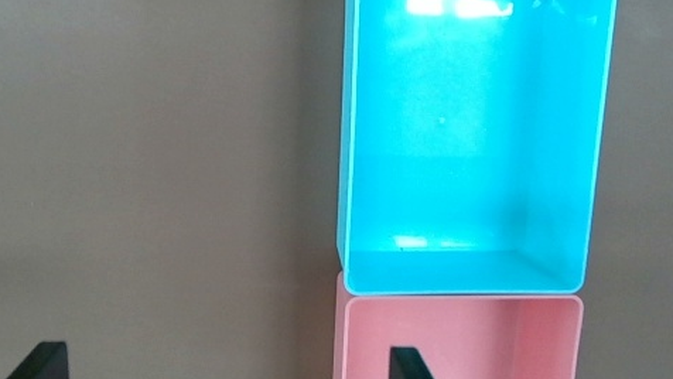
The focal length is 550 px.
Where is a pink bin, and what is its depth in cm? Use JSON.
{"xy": [499, 354], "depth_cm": 65.4}
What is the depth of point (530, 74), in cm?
60.5
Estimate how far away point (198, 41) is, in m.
0.584
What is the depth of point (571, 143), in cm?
55.2
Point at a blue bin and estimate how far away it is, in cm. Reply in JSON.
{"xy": [478, 54], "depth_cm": 59.9}
